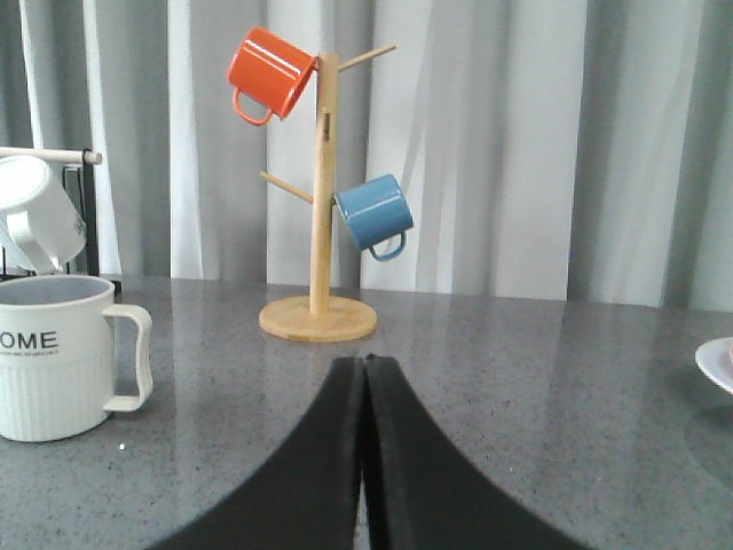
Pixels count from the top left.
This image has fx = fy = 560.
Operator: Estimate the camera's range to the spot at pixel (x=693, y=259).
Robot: 0.775 metres
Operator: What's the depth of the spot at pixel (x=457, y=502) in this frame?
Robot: 0.066 metres
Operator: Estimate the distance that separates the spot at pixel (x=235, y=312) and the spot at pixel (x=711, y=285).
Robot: 0.629 metres
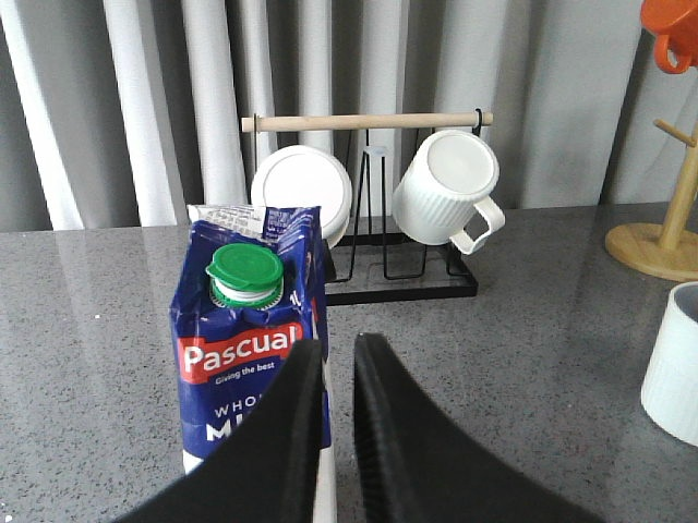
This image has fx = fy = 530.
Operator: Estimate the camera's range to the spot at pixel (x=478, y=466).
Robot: 0.067 metres
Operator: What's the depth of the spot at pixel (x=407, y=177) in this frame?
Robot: 0.515 metres
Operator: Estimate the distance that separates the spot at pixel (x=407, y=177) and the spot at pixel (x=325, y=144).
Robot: 0.187 metres
